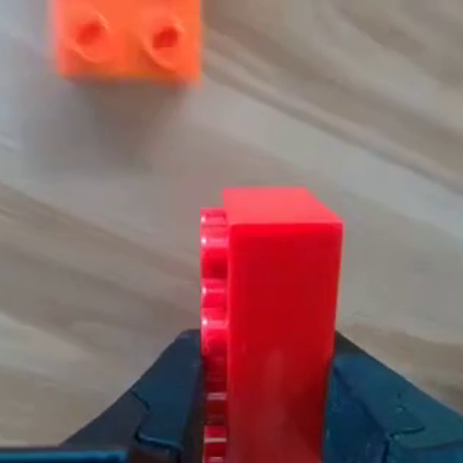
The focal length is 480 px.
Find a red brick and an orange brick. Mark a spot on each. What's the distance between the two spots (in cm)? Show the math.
Red brick: pixel (277, 348), depth ≈ 8.6 cm
Orange brick: pixel (129, 37), depth ≈ 10.5 cm
Difference in the image plane ≈ 7.1 cm
Depth difference = 10.5 − 8.6 = 1.9 cm
Straight-line distance = √(difference in the image plane² + depth difference²) = √(7.1² + 1.9²) = 7.3 cm
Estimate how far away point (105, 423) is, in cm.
6.5
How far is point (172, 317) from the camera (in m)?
0.151
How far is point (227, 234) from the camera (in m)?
0.083
